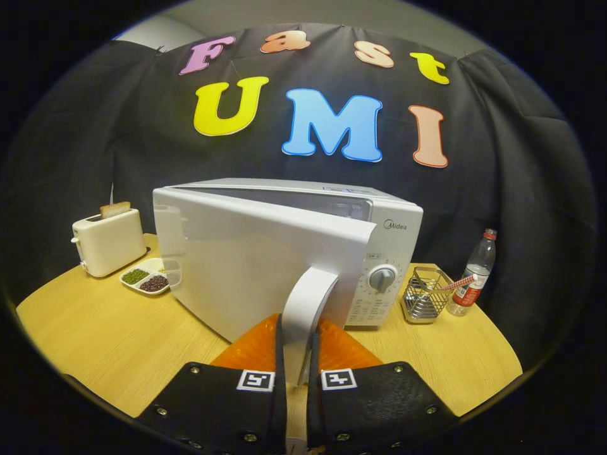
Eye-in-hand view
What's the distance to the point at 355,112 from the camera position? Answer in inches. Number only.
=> 22.8
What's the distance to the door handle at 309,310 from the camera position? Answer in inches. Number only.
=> 4.2
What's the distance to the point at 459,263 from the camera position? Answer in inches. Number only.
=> 25.3
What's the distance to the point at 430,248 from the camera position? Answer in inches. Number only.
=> 25.5
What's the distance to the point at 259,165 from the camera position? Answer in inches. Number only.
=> 25.5
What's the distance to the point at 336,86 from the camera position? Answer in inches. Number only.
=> 22.1
